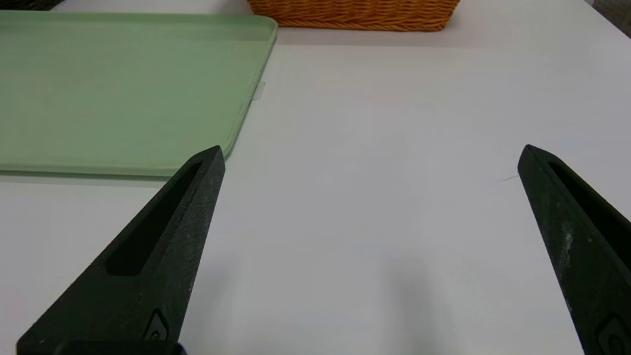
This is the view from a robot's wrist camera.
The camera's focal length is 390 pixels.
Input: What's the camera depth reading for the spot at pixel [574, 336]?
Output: Roughly 18.0 cm
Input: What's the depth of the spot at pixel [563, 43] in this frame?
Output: Roughly 41.6 cm
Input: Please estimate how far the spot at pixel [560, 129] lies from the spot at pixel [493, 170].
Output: Roughly 8.6 cm
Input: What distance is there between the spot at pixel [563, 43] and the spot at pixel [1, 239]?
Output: Roughly 53.2 cm
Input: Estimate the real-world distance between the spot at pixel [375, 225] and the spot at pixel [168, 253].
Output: Roughly 17.0 cm
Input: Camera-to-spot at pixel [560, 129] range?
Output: Roughly 30.0 cm
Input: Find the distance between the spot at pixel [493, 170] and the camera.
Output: Roughly 26.8 cm
